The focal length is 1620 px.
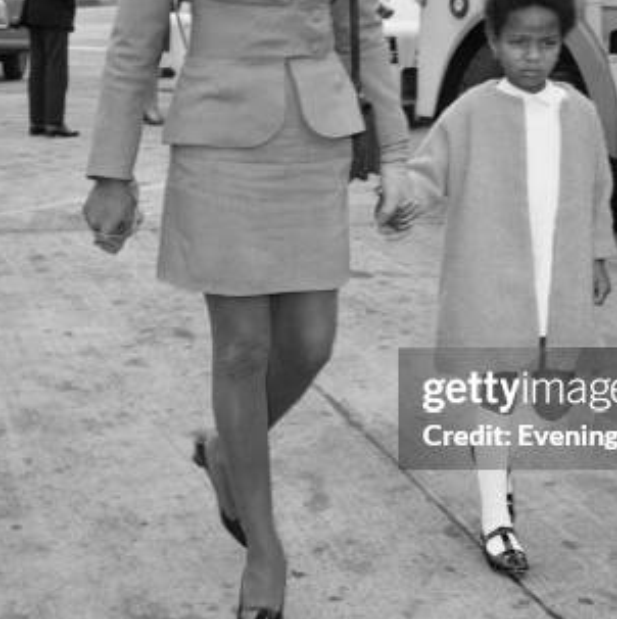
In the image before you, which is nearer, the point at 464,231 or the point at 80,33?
the point at 464,231

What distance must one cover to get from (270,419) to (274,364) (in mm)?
138

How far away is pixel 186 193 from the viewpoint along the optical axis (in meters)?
3.33

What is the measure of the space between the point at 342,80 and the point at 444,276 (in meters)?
0.62

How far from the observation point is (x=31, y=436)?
472cm

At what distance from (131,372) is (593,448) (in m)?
1.58

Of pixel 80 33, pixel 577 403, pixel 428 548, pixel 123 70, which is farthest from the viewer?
pixel 80 33

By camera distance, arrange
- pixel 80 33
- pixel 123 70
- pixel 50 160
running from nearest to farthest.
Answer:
pixel 123 70, pixel 50 160, pixel 80 33

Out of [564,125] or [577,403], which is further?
[577,403]

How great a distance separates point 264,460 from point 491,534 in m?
0.63

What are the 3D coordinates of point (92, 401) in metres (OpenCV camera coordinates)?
(-0.67, 0.29, 5.08)

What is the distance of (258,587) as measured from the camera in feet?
11.2

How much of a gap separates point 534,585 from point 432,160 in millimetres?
987

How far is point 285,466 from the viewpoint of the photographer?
451 cm

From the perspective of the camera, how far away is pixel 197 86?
129 inches

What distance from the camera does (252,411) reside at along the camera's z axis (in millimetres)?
3443

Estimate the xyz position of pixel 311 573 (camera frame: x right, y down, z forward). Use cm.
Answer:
(1, 60, 376)

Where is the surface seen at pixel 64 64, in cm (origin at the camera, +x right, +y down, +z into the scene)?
(-179, -180, 1177)

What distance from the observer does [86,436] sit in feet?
15.5

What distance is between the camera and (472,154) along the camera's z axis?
145 inches

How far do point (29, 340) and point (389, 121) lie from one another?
102 inches

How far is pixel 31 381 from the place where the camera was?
5.28 meters

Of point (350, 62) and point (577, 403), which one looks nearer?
point (350, 62)
